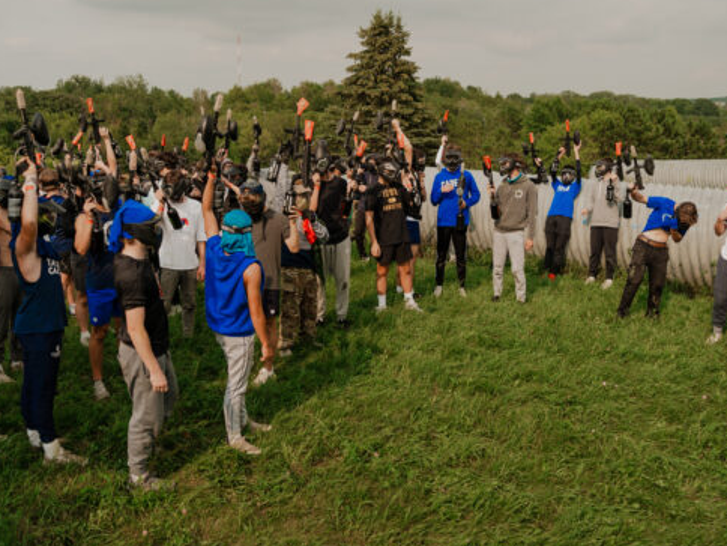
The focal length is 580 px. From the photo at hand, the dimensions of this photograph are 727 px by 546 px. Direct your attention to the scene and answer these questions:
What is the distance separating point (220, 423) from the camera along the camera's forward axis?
19.1 feet

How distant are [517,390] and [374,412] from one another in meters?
1.65

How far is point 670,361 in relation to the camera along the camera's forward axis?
712 centimetres

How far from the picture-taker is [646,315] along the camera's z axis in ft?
28.3

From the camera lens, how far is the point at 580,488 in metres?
4.77

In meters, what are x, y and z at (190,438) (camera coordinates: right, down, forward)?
(-1.66, 1.57, 5.58)

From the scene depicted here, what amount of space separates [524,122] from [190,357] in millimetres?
78170

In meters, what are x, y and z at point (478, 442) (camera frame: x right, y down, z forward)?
(1.06, 1.56, 5.36)

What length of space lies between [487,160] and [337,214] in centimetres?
344

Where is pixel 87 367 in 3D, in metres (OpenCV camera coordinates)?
(-3.41, 1.16, 7.19)

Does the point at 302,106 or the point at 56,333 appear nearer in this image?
the point at 56,333

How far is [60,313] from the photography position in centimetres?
504

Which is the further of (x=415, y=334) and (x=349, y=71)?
(x=349, y=71)

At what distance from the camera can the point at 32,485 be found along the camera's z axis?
4.82 m

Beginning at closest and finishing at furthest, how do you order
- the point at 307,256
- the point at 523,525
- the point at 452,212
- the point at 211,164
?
the point at 523,525
the point at 211,164
the point at 307,256
the point at 452,212

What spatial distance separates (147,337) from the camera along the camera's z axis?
4409 mm

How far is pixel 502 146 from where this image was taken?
64.6 metres

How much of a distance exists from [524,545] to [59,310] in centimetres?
419

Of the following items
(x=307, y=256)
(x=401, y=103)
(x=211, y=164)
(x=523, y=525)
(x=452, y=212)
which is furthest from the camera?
(x=401, y=103)

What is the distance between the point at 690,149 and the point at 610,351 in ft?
200

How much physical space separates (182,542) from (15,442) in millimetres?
2292

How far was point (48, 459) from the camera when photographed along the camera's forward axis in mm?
5103

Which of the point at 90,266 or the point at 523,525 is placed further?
the point at 90,266
